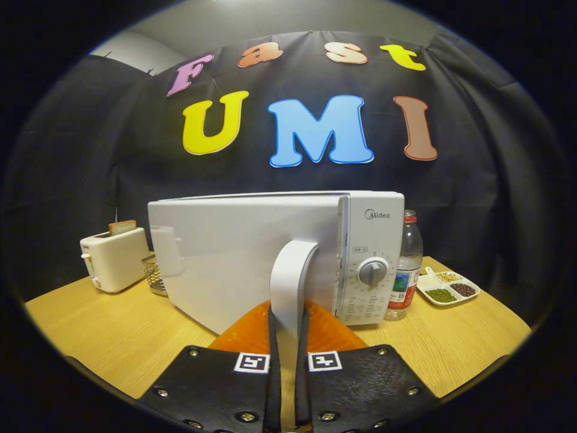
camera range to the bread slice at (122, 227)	0.404m
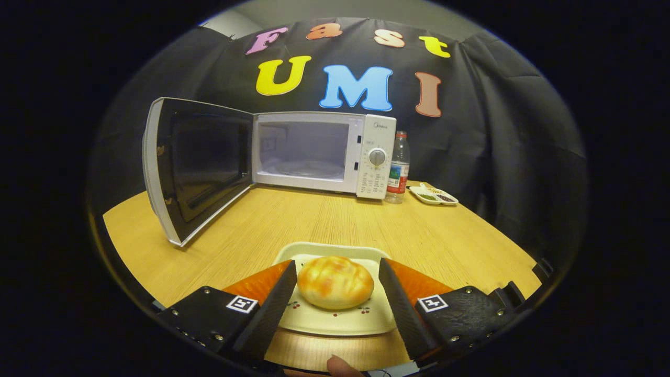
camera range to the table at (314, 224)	0.314m
